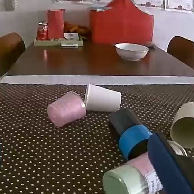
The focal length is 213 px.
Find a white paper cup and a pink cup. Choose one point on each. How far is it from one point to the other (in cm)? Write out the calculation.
White paper cup: at (102, 98), depth ≈ 53.0 cm
Pink cup: at (65, 109), depth ≈ 47.5 cm
Offset across the image ≈ 9.3 cm
Depth offset = 53.0 − 47.5 = 5.5 cm
Straight-line distance = √(offset across the image² + depth offset²) = √(9.3² + 5.5²) = 10.8 cm
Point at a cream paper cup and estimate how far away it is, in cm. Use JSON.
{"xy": [188, 129], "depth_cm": 42.7}
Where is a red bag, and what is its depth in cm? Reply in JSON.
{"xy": [121, 26], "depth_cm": 131.8}
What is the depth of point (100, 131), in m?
0.474
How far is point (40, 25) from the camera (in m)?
1.336
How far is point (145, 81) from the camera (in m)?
0.756
